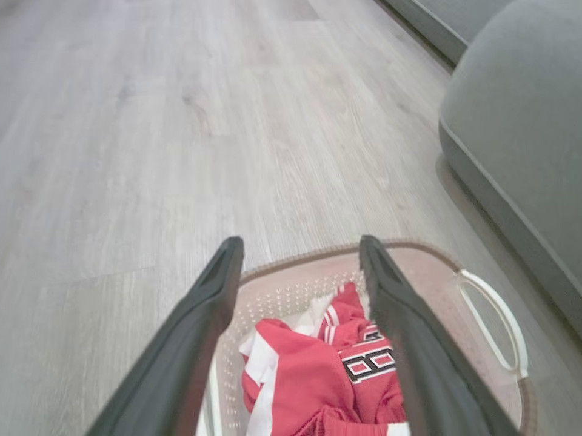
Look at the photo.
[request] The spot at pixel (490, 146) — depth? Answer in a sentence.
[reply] Judging by eye, the spot at pixel (490, 146) is 44.2 cm from the camera.
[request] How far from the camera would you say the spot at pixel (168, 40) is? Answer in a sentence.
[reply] The camera is separated from the spot at pixel (168, 40) by 96.5 cm.
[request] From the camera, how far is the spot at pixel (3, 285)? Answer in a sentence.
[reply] Seen from the camera, the spot at pixel (3, 285) lies at a depth of 48.5 cm.
